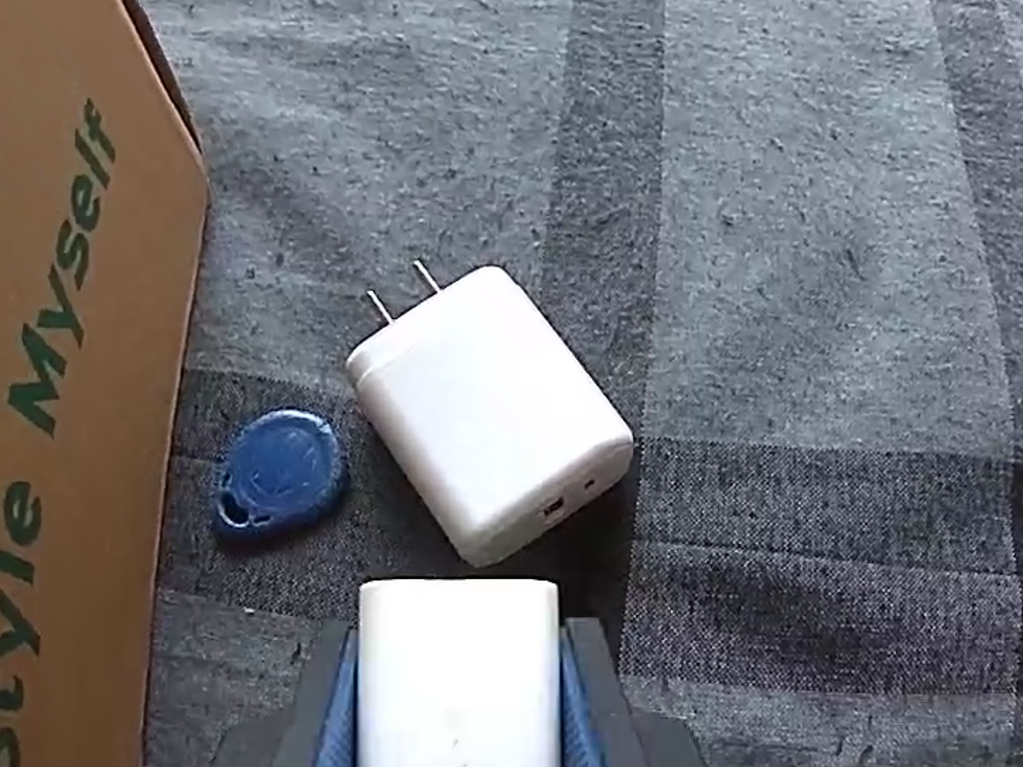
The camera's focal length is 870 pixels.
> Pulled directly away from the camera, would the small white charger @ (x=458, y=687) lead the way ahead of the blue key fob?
no
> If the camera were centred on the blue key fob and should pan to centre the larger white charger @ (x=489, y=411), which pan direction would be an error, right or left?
left
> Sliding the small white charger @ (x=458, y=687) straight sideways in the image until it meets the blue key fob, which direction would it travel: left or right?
left
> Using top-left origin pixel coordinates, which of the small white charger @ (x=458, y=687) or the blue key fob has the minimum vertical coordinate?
the blue key fob
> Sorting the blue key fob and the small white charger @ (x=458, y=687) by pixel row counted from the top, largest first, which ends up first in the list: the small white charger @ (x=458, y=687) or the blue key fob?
the small white charger
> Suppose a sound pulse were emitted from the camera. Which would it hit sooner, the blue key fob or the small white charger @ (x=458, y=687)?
the small white charger
